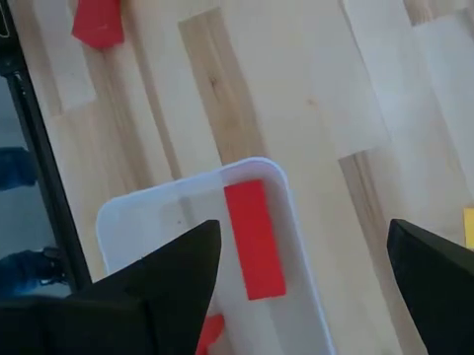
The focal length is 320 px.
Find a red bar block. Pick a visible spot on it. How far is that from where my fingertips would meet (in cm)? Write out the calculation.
Where the fingertips would meet: pixel (305, 234), depth: about 10.9 cm
Red bar block: pixel (255, 240), depth: about 25.3 cm
Forward = object depth - fingertip depth = 25.3 - 10.9 = 14.4 cm
Right of the fingertips: about -2.5 cm
Down from the fingertips: about 2.9 cm
Total distance = sqrt(forward^2 + right^2 + down^2) = sqrt(14.4^2 + (-2.5)^2 + 2.9^2) = 14.9 cm
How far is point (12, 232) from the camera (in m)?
1.01
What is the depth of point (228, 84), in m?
0.27
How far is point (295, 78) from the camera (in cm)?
26.3
